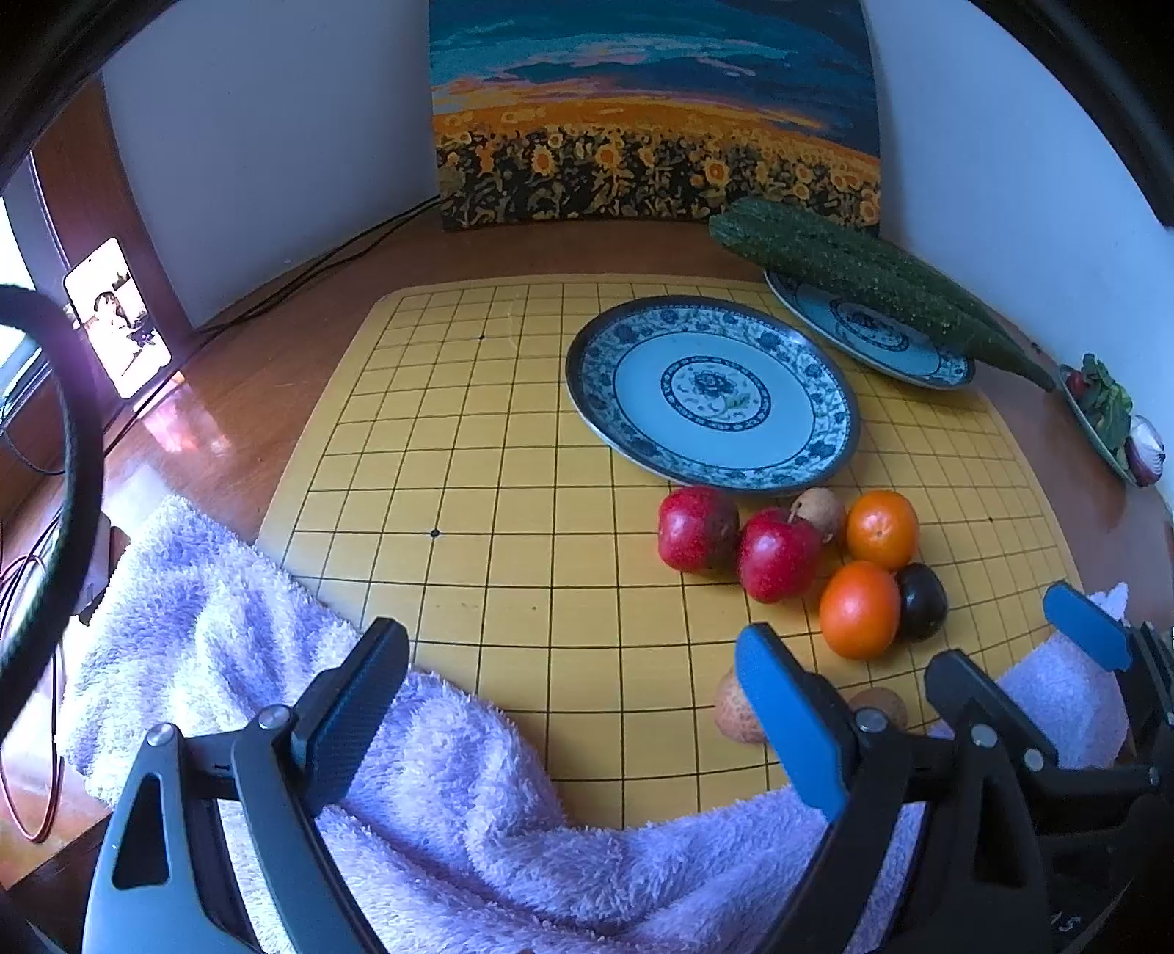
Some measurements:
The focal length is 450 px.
**Question:** Compared with the red apple @ (698, 518), which side is the sunflower painting @ (519, 133) on in the image, left or right?
**Answer:** left

**Question:** The plate @ (706, 392) is fixed in place. Closer to the camera or farther from it: which way does the sunflower painting @ (519, 133) have to go to reach it?
**Answer:** closer

**Question:** To end up at the plate @ (706, 392), should the dark round fruit @ (923, 597) be nudged left or right?
**Answer:** left

**Question:** Which way, up or down in the image, would the dark round fruit @ (923, 597) have to slide to end up at the sunflower painting @ (519, 133)?
**Answer:** up

**Question:** Going by the picture alone, is the plate @ (706, 392) up or down from the dark round fruit @ (923, 597)? One word.
**Answer:** up

**Question:** The direction from the red apple @ (698, 518) to the sunflower painting @ (519, 133) in the image: down or up?
**Answer:** up

**Question:** camera-relative depth of the red apple @ (698, 518) versus the sunflower painting @ (519, 133): farther or closer?
**Answer:** closer

**Question:** For the plate @ (706, 392) to reach the dark round fruit @ (923, 597), which depth direction relative to the camera is needed: farther or closer?
**Answer:** closer

